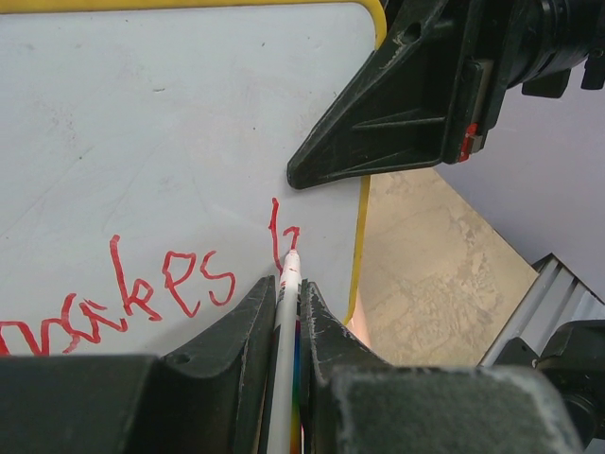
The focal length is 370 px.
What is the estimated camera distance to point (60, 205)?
127 millimetres

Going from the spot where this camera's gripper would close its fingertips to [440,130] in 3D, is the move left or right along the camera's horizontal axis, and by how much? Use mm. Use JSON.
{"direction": "right", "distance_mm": 73}

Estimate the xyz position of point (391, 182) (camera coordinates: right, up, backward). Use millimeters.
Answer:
(121, 70, -537)

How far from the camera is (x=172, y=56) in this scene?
122 millimetres

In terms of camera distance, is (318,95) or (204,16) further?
(318,95)

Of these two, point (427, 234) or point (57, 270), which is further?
point (427, 234)

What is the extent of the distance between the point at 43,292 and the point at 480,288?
0.475 meters

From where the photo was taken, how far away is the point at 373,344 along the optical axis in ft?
1.234

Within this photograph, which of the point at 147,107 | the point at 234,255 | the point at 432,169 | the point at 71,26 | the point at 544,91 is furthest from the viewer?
the point at 432,169

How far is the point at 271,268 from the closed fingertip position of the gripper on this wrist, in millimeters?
51

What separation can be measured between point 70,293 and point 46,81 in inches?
3.11

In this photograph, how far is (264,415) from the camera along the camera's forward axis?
0.088 m

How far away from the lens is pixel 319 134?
162mm

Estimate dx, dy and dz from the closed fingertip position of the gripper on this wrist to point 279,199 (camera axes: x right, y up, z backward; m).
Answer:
(-0.006, 0.039, -0.027)

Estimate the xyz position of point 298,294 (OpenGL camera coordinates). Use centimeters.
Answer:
(-0.4, -2.4, -13.6)

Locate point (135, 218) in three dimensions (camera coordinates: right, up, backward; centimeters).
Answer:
(-6.8, 0.5, -14.4)

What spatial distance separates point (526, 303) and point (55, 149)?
54.4 centimetres

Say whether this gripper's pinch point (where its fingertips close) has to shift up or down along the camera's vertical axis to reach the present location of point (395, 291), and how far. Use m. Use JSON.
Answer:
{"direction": "down", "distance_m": 0.047}

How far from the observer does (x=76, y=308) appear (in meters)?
0.148

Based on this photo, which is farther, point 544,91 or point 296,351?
point 544,91

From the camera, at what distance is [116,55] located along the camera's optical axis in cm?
11.4

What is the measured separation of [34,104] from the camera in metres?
0.109

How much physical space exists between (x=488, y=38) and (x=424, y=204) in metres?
0.385

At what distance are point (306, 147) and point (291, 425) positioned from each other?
4.45 inches

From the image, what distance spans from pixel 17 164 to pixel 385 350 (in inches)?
13.56

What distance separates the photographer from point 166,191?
145 millimetres

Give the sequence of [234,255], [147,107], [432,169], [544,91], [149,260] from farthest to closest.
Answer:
[432,169]
[544,91]
[234,255]
[149,260]
[147,107]
